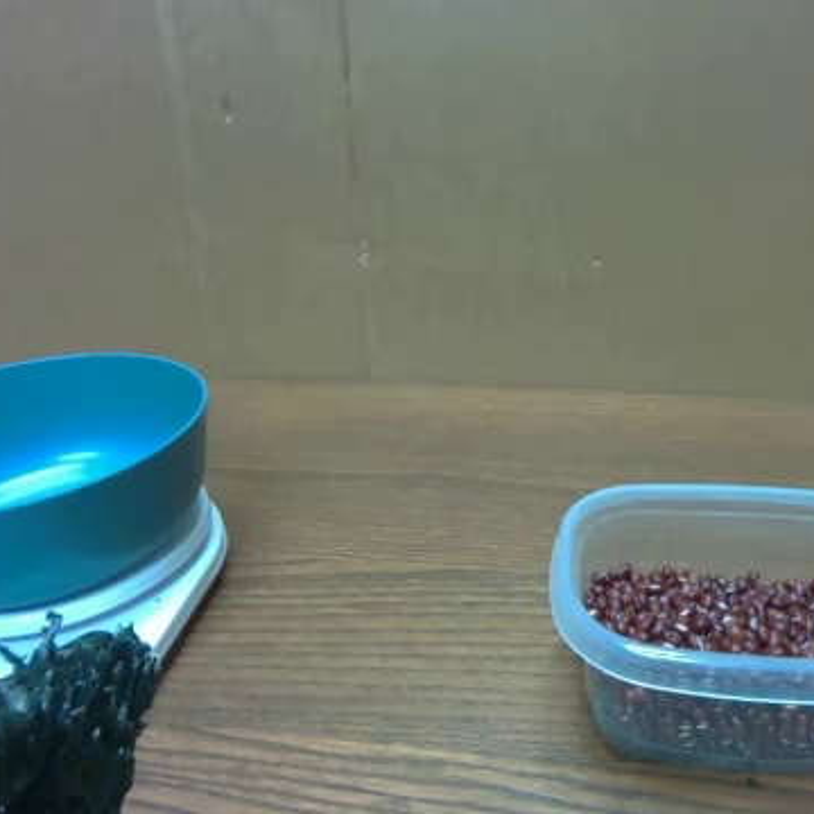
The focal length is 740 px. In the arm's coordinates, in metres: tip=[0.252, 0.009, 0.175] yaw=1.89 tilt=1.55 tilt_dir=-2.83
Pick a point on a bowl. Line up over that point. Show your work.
Bowl: pixel (71, 444)
Where the gripper would land: below the picture
Offset right in the picture: about -0.251 m
Offset up in the picture: about 0.296 m
Picture right, in the arm's axes = (cos(yaw), sin(yaw)) = (cos(1.89), sin(1.89)) = (-0.314, 0.949)
Picture up, in the arm's axes = (-sin(yaw), cos(yaw)) = (-0.949, -0.314)
Move = offset right * picture right + offset up * picture up = -0.251 * (-0.314, 0.949) + 0.296 * (-0.949, -0.314) = (-0.202, -0.331) m
Goal = tip + move = (0.252, 0.009) + (-0.202, -0.331) = (0.050, -0.322) m
Length of the move = sqrt((-0.202)^2 + (-0.331)^2) = 0.388 m
Lined up before moving (within 0.02 m)? 0.388 >= 0.02, so no
